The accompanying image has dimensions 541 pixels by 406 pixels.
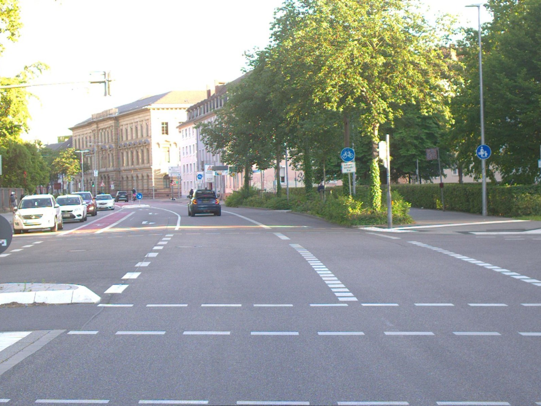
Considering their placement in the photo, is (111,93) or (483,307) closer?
(483,307)

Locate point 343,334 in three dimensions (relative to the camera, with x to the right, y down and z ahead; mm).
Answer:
(766, 1377, 12195)

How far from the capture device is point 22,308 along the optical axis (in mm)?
15214

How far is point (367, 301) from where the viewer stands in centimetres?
1577

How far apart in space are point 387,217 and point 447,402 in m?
35.5

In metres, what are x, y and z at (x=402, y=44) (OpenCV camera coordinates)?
(4.96, -5.90, 43.63)

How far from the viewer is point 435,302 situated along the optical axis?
15.6 meters

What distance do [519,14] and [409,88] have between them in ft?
42.7

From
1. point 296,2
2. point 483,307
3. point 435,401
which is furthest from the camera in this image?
point 296,2

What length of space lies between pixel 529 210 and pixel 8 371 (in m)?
37.1

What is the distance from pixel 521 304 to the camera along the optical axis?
1540cm

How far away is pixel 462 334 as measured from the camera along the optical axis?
12250 mm

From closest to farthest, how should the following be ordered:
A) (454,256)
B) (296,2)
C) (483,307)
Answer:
1. (483,307)
2. (454,256)
3. (296,2)

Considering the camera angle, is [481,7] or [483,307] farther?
[481,7]

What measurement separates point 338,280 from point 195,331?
283 inches

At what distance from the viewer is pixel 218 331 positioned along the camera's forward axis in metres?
12.4

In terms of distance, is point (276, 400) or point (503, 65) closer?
point (276, 400)

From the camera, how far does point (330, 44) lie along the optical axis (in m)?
42.2

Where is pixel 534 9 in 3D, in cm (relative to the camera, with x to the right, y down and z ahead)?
(1214, -882, 5353)

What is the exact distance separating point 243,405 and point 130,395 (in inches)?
36.3

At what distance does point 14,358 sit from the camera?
10.3 metres

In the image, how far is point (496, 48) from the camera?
181 ft

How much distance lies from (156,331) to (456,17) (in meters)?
30.8
